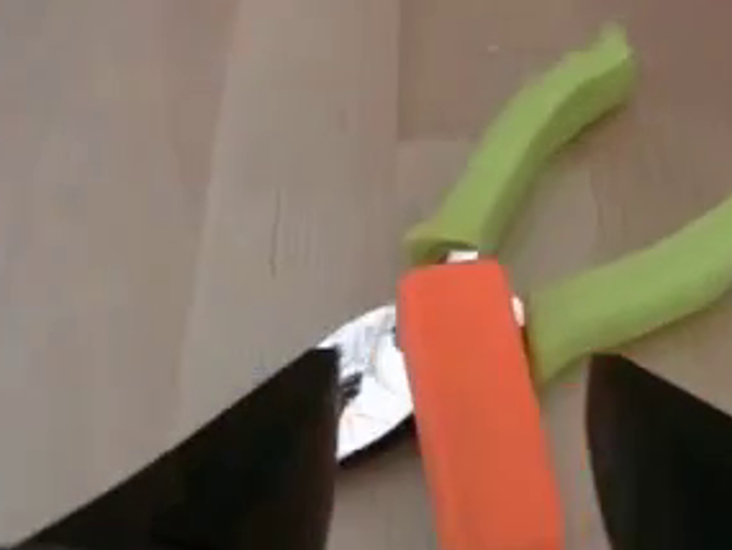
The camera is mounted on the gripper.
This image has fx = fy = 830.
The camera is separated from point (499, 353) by 15.7 cm.
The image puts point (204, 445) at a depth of 7.7 cm.
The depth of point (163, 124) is 22.1 cm.
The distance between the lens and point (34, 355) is 19.2 cm.
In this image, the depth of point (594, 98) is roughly 19.7 cm.
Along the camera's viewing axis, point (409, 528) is 16.5 cm out.
